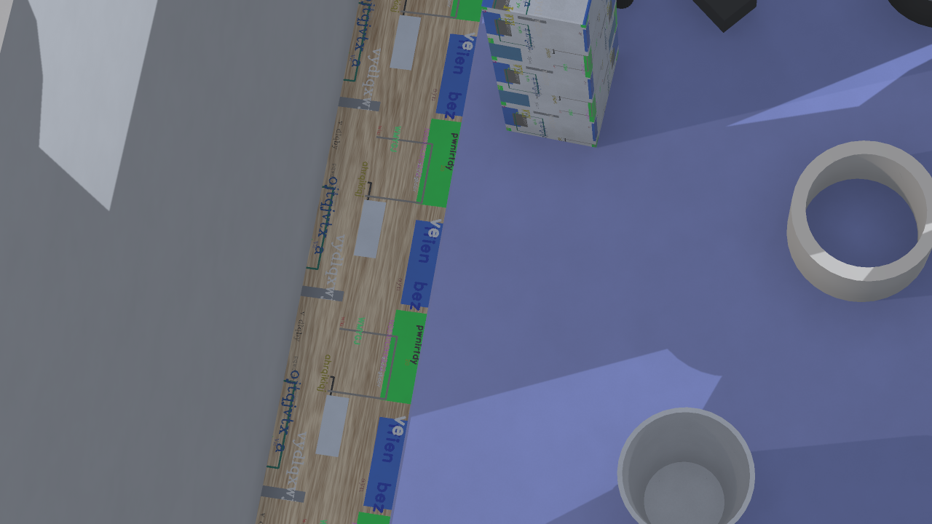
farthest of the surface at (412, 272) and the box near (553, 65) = The surface at (412, 272).
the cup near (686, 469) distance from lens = 128cm.
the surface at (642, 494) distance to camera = 127cm.
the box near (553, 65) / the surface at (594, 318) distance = 18cm.
